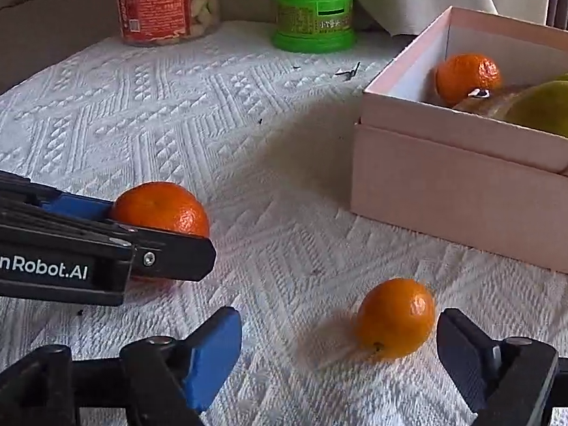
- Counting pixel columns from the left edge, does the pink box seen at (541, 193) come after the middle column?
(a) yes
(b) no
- a
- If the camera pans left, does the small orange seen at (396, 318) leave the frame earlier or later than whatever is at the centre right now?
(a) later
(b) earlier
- b
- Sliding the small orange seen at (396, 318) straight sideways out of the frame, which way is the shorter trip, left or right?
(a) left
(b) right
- b
